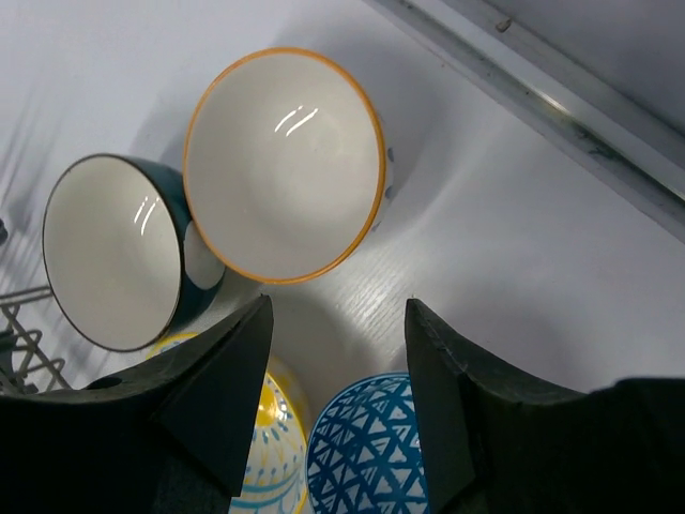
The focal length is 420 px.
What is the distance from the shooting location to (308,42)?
0.246 m

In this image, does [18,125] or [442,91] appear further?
[18,125]

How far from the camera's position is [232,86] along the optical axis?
212 millimetres

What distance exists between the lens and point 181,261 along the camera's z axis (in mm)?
217

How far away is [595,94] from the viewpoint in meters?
0.214

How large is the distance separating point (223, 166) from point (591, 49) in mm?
205

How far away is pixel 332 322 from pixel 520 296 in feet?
0.357

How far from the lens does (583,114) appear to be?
210 millimetres

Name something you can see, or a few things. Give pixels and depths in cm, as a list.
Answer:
- teal bowl (112, 252): 28.4 cm
- metal rail (557, 107): 21.4 cm
- orange-rimmed bowl (285, 166): 25.0 cm
- blue-patterned bowl (368, 449): 23.5 cm

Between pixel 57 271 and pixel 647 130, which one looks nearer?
pixel 647 130

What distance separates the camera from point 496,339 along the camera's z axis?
222mm

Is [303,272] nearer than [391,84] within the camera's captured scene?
Yes

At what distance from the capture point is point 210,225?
22.7cm

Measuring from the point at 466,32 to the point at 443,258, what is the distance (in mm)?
123

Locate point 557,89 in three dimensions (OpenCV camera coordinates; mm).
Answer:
(105, -84, 212)

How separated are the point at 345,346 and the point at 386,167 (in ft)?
0.392

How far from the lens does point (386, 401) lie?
0.751 ft

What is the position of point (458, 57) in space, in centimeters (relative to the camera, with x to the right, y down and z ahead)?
(5.8, -10.6, 22.5)
